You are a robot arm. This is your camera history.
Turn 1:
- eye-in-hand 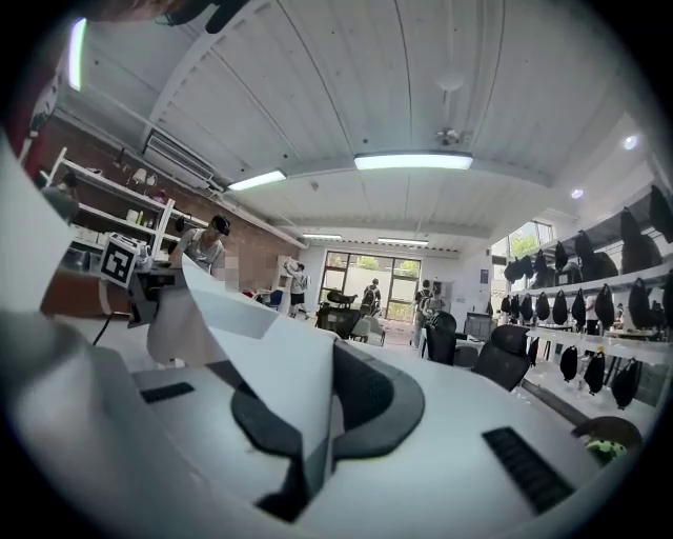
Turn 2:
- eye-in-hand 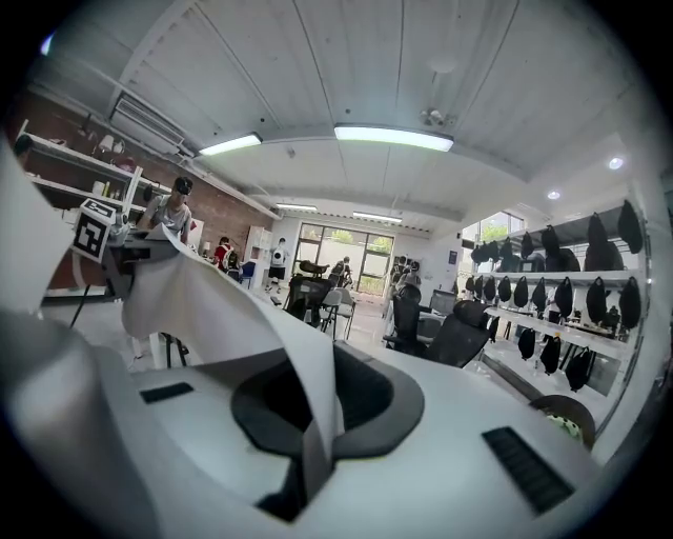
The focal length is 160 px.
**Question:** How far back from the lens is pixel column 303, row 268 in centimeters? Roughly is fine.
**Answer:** It's 165 cm away.

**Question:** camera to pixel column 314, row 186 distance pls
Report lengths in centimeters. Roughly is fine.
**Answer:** It's 340 cm away.

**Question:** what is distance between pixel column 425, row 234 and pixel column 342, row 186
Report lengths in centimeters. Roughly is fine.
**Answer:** Somewhere around 298 cm.

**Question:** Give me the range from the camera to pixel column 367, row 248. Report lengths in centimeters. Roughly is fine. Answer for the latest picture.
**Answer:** Somewhere near 459 cm.

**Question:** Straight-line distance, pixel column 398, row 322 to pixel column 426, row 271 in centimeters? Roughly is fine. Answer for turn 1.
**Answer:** It's about 176 cm.

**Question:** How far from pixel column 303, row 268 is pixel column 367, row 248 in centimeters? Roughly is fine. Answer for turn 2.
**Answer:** I'd say 323 cm.

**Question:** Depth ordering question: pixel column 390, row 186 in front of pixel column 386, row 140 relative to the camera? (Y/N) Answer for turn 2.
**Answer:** N.

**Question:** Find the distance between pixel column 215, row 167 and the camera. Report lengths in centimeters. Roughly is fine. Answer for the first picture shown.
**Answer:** Looks like 218 cm.

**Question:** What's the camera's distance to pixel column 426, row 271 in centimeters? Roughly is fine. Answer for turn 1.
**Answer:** About 434 cm from the camera.

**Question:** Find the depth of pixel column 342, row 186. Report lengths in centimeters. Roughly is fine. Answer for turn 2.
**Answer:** Its depth is about 319 cm.

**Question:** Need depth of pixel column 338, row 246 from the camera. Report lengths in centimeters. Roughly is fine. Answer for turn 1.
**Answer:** That's 509 cm.

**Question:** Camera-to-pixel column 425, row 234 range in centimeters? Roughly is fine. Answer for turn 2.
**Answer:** 444 cm from the camera.

